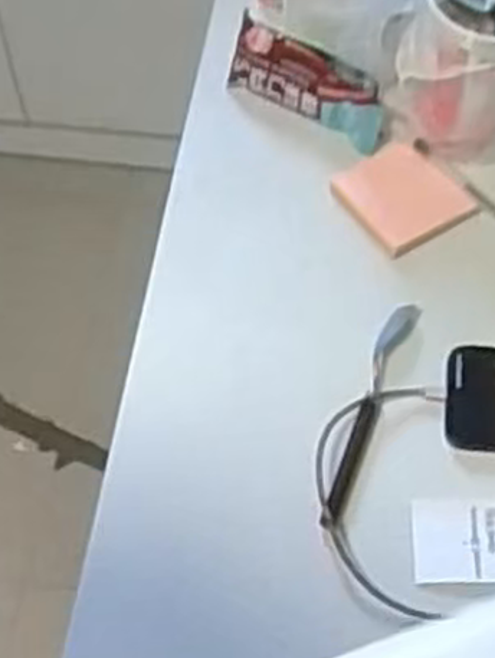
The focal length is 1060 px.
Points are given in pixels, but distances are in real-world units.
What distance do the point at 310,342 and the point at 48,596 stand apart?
85.5 cm

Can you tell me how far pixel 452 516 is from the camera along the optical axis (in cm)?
63.1

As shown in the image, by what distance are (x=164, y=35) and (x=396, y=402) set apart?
1.123m

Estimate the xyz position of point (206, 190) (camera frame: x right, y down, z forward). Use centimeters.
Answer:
(-2.8, -9.4, 77.1)

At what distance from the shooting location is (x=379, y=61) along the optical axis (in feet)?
2.616

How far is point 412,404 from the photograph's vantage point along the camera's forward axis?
67.4 cm

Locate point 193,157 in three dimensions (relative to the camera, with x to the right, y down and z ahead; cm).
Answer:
(-3.8, -12.0, 79.7)

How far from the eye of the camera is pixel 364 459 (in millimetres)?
650

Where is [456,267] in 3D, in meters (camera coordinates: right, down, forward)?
(0.143, -0.040, 0.738)

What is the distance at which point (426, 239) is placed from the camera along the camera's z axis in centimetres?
75.2

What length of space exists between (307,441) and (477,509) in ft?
0.365

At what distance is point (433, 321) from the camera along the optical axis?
0.710 m

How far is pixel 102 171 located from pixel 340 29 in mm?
1123

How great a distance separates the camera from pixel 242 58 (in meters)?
0.819

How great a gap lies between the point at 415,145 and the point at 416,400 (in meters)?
0.202

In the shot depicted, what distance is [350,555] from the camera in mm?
621

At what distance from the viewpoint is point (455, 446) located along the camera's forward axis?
25.89 inches
